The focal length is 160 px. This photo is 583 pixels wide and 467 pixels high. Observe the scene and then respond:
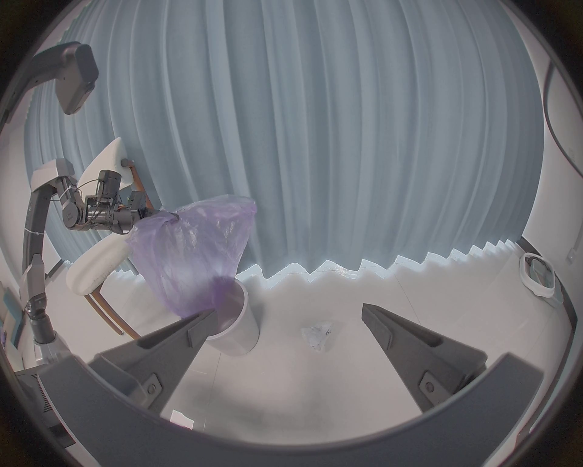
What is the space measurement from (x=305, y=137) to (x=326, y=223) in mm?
386

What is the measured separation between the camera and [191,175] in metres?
0.504

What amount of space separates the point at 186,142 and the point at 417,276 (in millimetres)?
1173

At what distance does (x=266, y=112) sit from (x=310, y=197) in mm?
320

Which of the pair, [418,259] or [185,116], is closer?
[185,116]

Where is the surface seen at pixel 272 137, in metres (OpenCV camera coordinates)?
(-0.061, -0.331, 0.484)

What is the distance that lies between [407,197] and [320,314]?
0.591 metres

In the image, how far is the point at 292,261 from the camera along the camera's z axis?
0.840 meters

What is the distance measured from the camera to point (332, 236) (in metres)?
0.735

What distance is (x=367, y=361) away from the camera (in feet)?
1.318

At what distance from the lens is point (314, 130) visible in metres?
0.413

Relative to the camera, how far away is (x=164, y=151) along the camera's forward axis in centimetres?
46.9

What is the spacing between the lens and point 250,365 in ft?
1.473

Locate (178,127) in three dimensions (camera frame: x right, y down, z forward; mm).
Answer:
(-382, -364, 400)

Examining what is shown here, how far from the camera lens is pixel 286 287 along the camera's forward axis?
2.456 feet

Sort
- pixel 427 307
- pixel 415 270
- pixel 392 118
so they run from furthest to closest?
pixel 415 270 > pixel 427 307 > pixel 392 118

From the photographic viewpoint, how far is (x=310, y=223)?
0.592 meters

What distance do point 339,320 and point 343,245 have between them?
33.8 cm

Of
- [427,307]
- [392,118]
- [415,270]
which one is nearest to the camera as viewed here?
[392,118]

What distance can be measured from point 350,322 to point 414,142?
703mm

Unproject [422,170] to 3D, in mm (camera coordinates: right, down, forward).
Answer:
(505, -243, 464)

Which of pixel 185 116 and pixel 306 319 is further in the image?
pixel 306 319

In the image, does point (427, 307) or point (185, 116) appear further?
point (427, 307)
